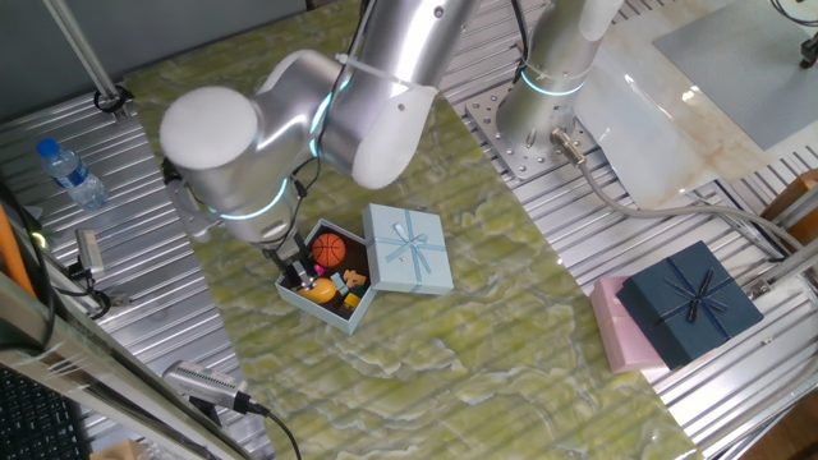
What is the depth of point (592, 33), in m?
0.953
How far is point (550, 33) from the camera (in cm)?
98.4
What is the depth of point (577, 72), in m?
1.037
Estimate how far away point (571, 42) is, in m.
0.972
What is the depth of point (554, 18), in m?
0.962
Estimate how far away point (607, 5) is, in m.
0.892
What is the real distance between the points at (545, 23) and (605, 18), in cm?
10.2
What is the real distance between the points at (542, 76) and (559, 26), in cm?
11.0
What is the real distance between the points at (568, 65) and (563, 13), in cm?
10.5
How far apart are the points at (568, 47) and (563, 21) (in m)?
0.050
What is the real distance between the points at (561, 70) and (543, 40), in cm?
6.5
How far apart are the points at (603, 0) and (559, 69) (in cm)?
16.6
